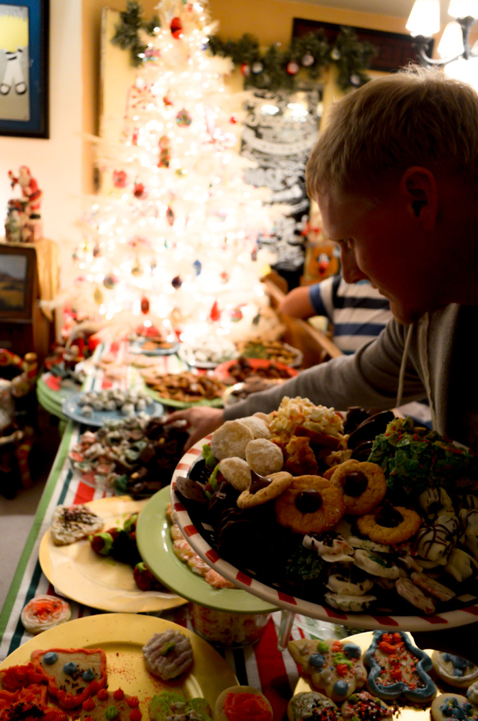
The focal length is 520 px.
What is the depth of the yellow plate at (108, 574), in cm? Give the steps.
Endpoints: (42, 538), (185, 602)
Actual span: about 35.4 cm
Span in pixels = sqrt((185 - 42)^2 + (602 - 538)^2) = 157 px
Depth = focal length * actual span / span in pixels = 520 * 35.4 / 157 = 117.2 cm
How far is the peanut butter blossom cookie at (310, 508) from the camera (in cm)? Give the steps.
Endpoints: (275, 505), (344, 505)
Actual span: about 10.0 cm
Span in pixels = 344 - 275 = 69 px
Depth = focal length * actual span / span in pixels = 520 * 10.0 / 69 = 75.4 cm
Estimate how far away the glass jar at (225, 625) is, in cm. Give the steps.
Endpoints: (189, 610), (269, 620)
Actual span: about 16.0 cm
Span in pixels = sqrt((269 - 189)^2 + (620 - 610)^2) = 81 px
Depth = focal length * actual span / span in pixels = 520 * 16.0 / 81 = 102.7 cm
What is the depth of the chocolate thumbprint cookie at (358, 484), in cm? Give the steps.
Endpoints: (330, 482), (386, 482)
Actual span: about 8.2 cm
Span in pixels = 386 - 330 = 56 px
Depth = focal length * actual span / span in pixels = 520 * 8.2 / 56 = 76.1 cm
